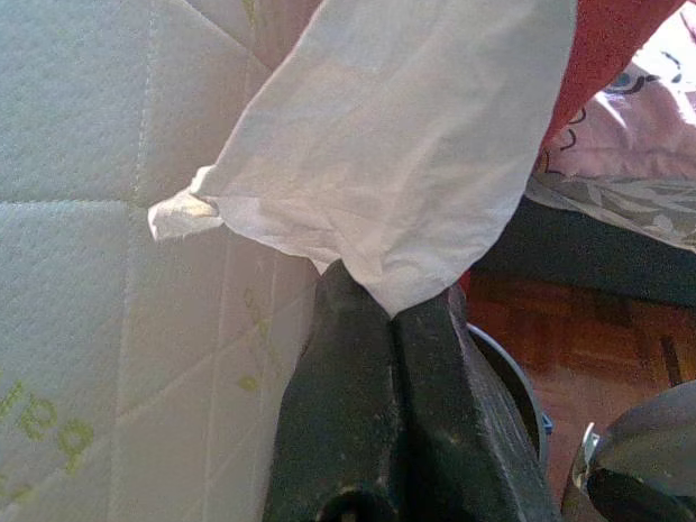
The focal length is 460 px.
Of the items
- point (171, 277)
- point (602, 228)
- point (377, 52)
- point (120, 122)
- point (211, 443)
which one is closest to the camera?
point (377, 52)

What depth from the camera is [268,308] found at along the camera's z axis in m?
0.309

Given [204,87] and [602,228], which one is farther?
[602,228]

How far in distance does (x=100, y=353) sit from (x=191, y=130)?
103mm

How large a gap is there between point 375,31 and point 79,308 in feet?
0.452

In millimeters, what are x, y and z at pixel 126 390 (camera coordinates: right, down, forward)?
(-89, 52, 182)

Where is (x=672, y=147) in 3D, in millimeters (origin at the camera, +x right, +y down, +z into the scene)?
(472, -165, 657)

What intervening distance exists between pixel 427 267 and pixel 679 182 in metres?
0.789

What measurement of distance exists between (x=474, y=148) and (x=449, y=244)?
1.5 cm

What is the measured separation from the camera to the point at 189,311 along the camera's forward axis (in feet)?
0.719

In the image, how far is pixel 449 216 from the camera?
0.073 metres

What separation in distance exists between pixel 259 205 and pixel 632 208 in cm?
81.6

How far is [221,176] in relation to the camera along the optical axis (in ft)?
0.297

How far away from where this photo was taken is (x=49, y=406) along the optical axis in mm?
149

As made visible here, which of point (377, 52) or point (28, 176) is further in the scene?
point (28, 176)

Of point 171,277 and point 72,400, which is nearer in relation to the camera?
point 72,400

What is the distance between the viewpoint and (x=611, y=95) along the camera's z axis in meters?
0.668

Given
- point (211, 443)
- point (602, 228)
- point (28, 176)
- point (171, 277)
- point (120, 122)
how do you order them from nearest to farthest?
point (28, 176) < point (120, 122) < point (171, 277) < point (211, 443) < point (602, 228)

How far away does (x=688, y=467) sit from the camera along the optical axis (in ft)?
1.137

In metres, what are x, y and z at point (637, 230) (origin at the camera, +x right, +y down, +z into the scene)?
(0.497, -0.052, 0.778)

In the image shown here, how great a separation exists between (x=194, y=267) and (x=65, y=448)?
9.2 cm

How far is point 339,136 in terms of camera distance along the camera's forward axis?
0.078m

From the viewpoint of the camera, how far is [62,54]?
0.138m
